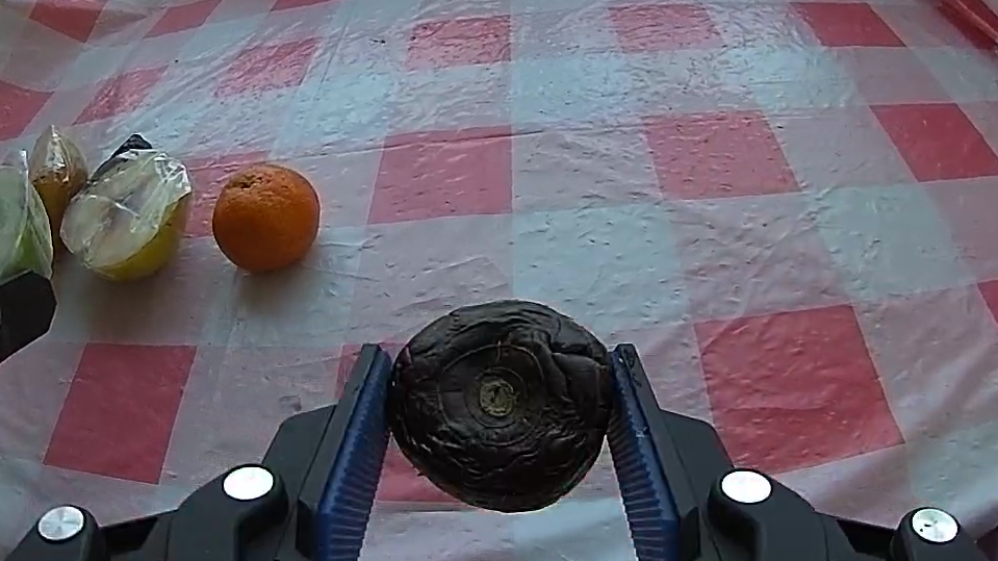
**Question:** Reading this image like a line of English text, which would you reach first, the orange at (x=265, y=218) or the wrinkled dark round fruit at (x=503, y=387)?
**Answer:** the orange

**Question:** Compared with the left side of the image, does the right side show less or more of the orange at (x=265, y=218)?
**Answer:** less

